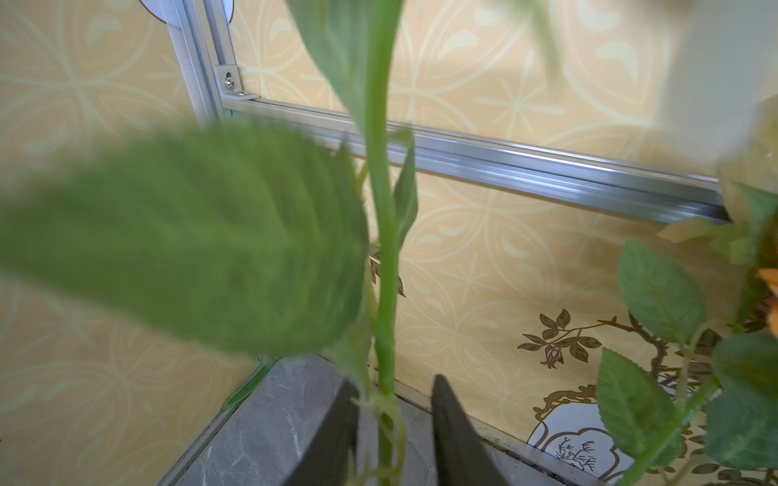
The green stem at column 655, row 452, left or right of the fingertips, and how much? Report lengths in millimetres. Lining my fingers up with the green stem at column 655, row 452 takes a sideways move of 131 mm to the right.
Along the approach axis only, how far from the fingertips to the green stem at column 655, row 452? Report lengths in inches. Along where the gripper points, the separation between its tips and the green stem at column 655, row 452 is 0.5 in.
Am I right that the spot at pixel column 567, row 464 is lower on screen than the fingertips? Yes.
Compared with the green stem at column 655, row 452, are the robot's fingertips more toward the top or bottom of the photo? The robot's fingertips are nearer the top of the photo than the green stem at column 655, row 452.
